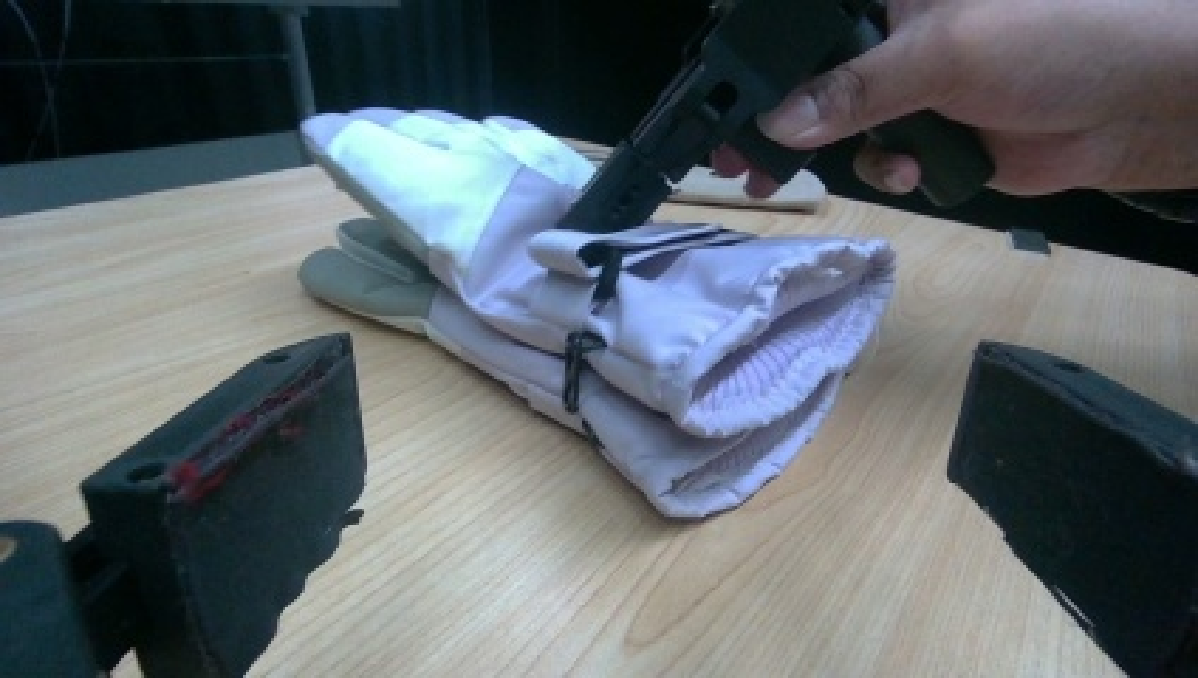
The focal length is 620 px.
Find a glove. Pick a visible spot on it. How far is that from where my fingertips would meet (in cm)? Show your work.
Where the fingertips would meet: pixel (651, 380), depth ≈ 11.4 cm
Glove: pixel (713, 317), depth ≈ 16.6 cm
Forward = object depth - fingertip depth = 16.6 - 11.4 = 5.2 cm
Right of the fingertips ≈ 2.1 cm
Down from the fingertips ≈ -1.3 cm
Distance = √(forward² + right² + down²) = √(5.2² + 2.1² + (-1.3)²) = 5.8 cm
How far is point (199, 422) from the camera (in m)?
0.063
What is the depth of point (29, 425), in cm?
20.6
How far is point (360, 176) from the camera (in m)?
0.238
